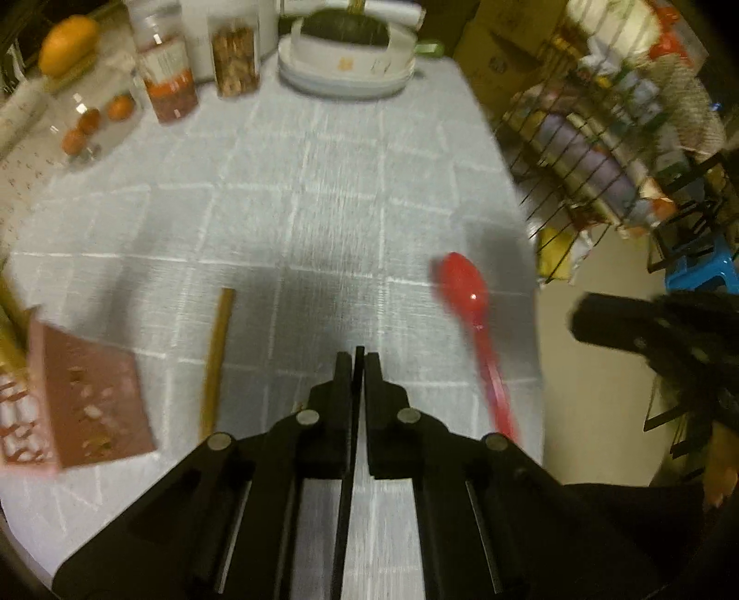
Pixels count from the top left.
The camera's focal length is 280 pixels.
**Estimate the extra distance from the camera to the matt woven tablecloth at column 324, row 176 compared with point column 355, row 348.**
56 mm

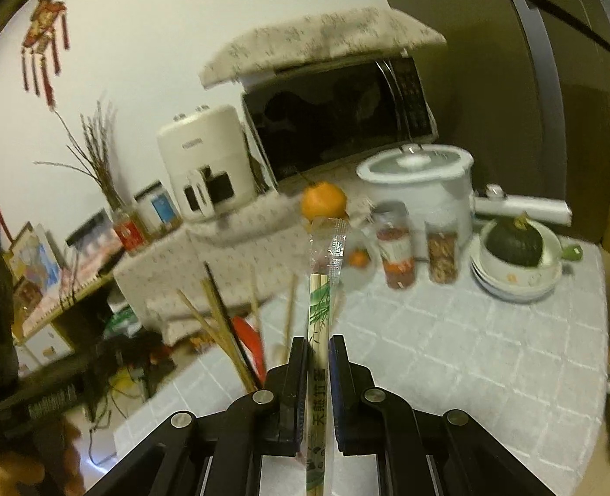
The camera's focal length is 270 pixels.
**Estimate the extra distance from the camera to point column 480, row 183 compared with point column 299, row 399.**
651 mm

